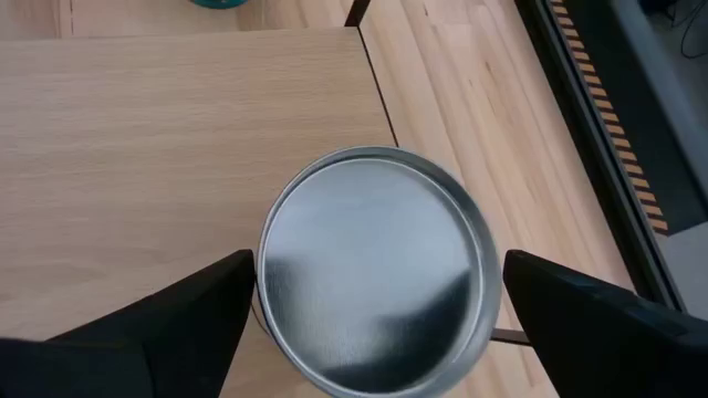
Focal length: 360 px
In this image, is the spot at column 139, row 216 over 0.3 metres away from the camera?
no
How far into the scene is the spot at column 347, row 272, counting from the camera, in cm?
9.6 centimetres.
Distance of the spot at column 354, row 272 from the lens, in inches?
Approximately 3.8 inches.
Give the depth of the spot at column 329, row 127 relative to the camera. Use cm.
21.1 centimetres or so.
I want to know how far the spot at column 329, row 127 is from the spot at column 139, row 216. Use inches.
My estimate is 4.3 inches.
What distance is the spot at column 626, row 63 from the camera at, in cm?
The depth is 181.0 centimetres.
